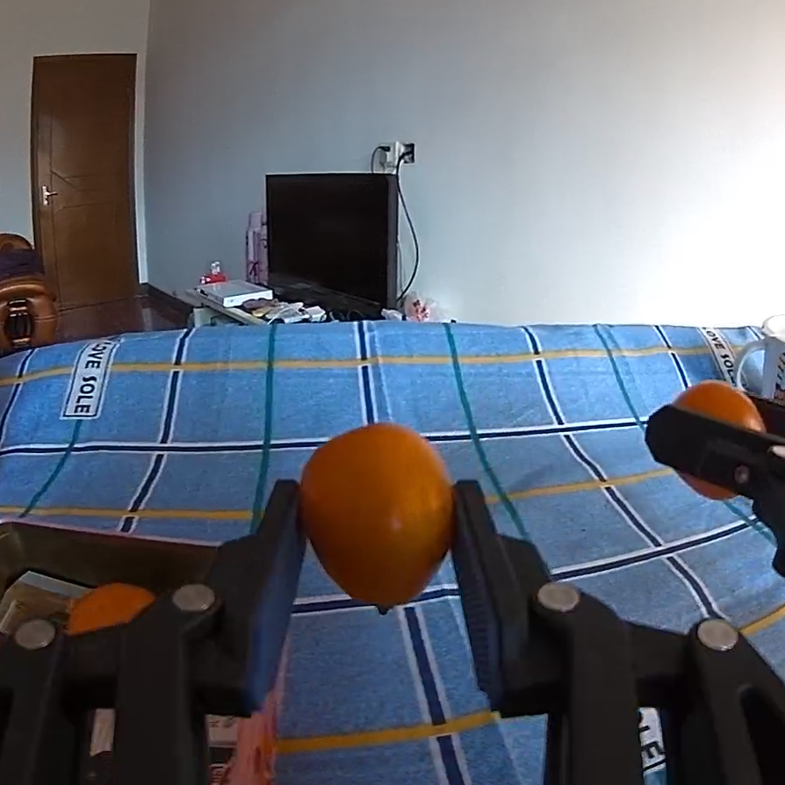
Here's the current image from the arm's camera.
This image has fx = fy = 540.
[INFO] gripper opening for the orange (centimeters): 3.3
